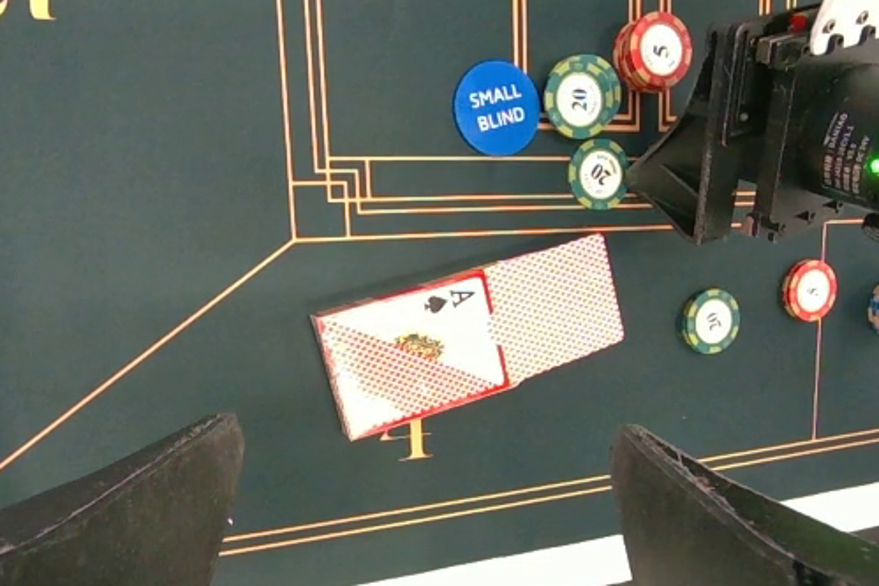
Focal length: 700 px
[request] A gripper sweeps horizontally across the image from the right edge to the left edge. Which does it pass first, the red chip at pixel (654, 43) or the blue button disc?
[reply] the red chip
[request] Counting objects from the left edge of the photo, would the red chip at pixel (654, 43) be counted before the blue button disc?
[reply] no
